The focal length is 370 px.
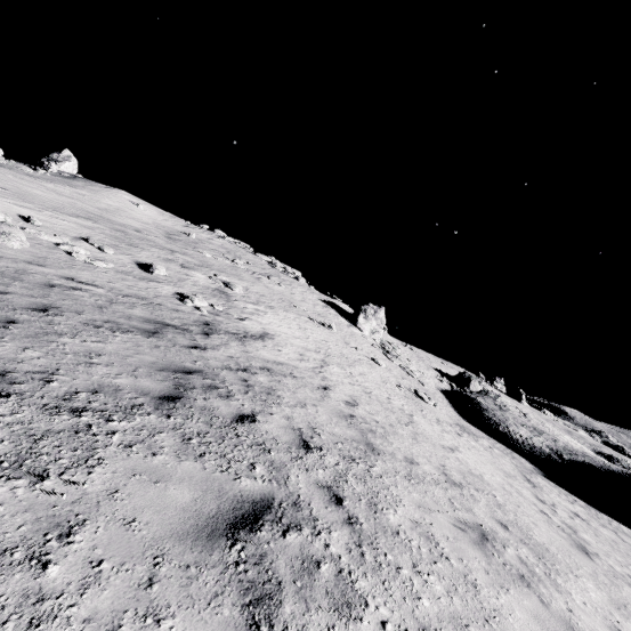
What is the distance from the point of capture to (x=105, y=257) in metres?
15.5

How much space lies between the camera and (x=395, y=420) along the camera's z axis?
11.6 m

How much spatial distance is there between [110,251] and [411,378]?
21603mm

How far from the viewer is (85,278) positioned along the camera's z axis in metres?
11.7

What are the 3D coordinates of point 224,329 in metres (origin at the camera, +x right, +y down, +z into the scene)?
(-3.29, 0.55, 13.44)

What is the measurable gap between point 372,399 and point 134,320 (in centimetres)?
839

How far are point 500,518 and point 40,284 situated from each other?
1179 centimetres

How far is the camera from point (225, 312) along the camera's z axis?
1645cm

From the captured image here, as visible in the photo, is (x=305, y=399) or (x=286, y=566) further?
(x=305, y=399)

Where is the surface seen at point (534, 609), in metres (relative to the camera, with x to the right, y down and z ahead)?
(2.58, 3.48, 4.03)

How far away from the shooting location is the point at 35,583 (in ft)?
7.04

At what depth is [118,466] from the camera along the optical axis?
3483 millimetres

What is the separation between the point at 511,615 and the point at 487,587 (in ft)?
1.22

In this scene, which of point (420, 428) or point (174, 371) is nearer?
point (174, 371)

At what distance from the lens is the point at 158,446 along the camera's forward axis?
407cm

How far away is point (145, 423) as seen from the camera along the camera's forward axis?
4.46 m

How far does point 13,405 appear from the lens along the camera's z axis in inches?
150

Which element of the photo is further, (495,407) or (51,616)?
(495,407)

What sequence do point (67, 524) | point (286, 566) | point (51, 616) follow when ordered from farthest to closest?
point (286, 566) > point (67, 524) > point (51, 616)

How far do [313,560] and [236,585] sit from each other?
837 millimetres

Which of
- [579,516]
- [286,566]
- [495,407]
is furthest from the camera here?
[495,407]

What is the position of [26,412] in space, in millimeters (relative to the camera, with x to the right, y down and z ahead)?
(-2914, 997, 3786)

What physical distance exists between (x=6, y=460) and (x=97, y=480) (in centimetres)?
69
